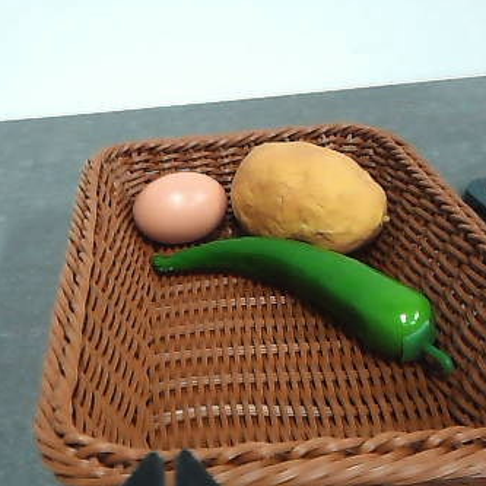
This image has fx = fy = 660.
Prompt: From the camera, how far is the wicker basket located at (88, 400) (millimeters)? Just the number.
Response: 240

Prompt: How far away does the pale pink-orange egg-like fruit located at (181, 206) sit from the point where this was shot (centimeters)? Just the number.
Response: 39.6

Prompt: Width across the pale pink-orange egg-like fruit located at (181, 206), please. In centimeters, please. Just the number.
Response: 5.7

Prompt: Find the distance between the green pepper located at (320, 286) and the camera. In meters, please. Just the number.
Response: 0.326

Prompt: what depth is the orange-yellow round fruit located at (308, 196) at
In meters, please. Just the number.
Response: 0.361

